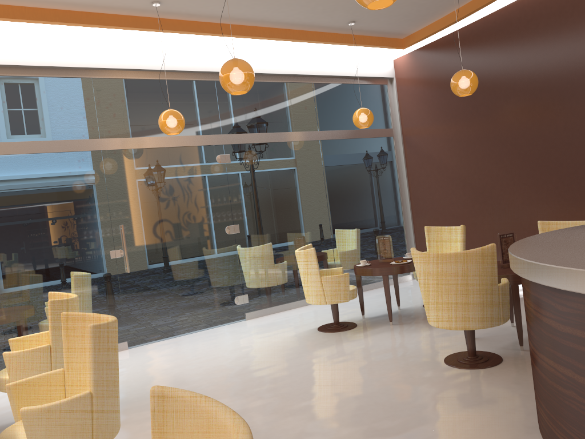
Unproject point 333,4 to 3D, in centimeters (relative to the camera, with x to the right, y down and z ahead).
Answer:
(52, -274, 647)

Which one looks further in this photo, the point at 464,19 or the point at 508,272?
the point at 464,19

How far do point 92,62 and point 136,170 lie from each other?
1.39 m

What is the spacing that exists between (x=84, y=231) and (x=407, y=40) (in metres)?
5.67

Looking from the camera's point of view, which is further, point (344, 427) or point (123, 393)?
point (123, 393)

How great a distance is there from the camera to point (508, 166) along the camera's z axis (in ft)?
22.9

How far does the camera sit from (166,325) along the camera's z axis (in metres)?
6.59

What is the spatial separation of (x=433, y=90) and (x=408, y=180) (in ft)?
5.15

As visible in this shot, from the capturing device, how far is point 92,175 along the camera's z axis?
6213 millimetres

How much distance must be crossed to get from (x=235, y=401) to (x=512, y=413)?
2.06 m

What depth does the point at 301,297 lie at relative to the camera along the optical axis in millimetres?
7651

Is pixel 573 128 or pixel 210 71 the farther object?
pixel 210 71

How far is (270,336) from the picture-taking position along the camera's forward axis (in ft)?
19.8

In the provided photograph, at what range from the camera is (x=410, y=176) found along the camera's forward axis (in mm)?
8682

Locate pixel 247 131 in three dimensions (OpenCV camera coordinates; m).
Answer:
(-0.66, -1.27, 7.31)

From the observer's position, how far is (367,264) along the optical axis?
6154mm

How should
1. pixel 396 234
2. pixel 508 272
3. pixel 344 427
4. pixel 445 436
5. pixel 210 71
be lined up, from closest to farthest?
pixel 445 436
pixel 344 427
pixel 508 272
pixel 210 71
pixel 396 234

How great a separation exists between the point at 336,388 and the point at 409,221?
516 centimetres

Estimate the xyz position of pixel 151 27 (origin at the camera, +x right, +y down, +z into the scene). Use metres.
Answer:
(-1.71, -2.32, 6.13)

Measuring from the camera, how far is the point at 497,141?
7.10 meters

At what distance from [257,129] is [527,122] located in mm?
3667

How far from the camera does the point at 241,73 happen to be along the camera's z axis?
4.10m

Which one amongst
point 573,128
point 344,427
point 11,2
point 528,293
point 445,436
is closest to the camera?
point 528,293
